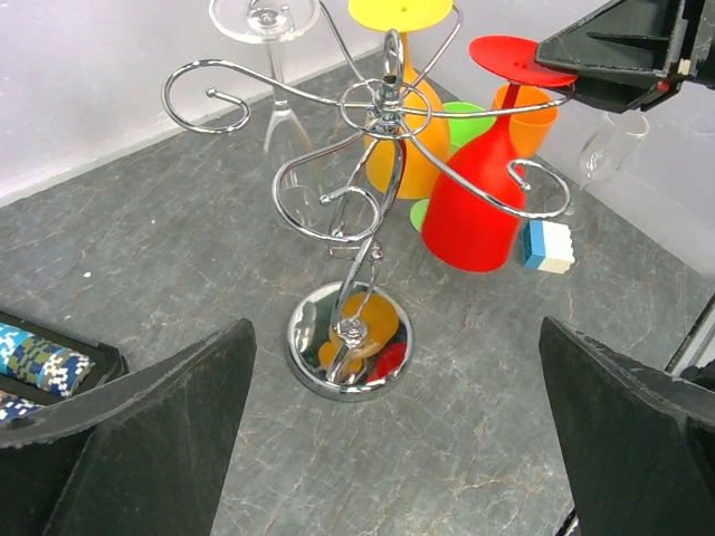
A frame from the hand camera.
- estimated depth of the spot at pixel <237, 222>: 0.642 m
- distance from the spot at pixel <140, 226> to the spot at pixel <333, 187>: 0.252 m
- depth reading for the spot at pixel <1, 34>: 0.541 m
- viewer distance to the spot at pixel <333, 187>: 0.692 m
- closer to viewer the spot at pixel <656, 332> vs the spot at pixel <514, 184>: the spot at pixel <514, 184>
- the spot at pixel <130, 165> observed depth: 0.680 m
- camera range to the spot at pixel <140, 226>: 0.625 m
